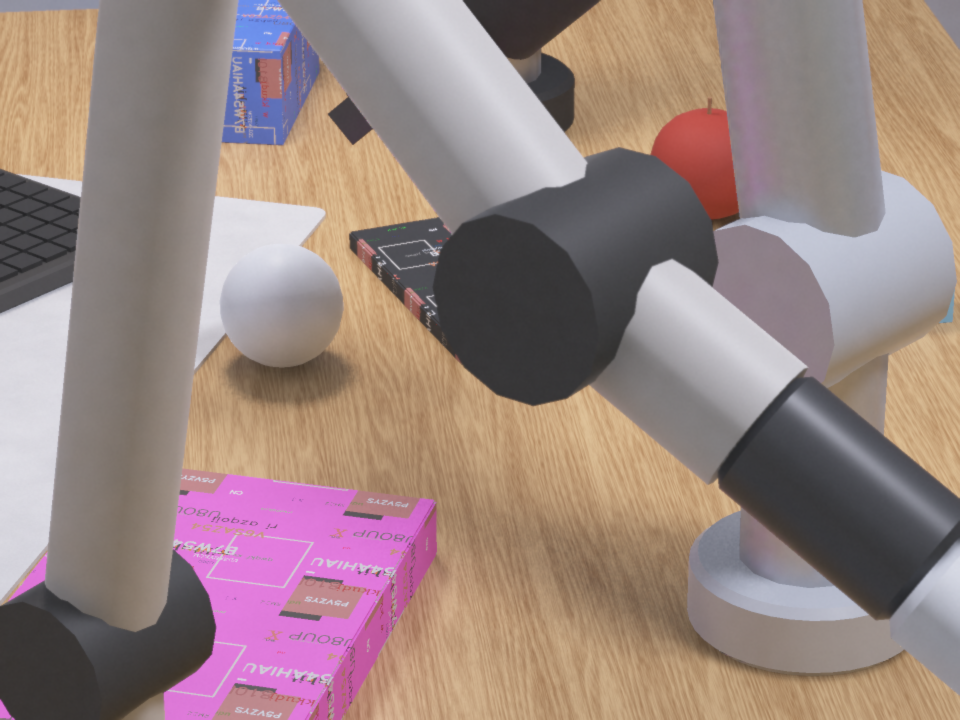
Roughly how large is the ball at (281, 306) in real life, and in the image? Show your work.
Actual span ≈ 6.5 cm
Edges: (281, 244), (281, 366)
Span in the image = 366 − 244 = 122 px
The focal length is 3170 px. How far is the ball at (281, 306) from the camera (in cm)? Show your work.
Depth = focal length × actual span / span in the image = 3170 × 6.5 / 122 = 168.9 cm
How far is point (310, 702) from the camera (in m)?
1.352
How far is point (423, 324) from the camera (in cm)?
176.5
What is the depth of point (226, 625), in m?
1.410
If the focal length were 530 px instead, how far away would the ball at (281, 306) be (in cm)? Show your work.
Depth = focal length × actual span / span in the image = 530 × 6.5 / 122 = 28.2 cm
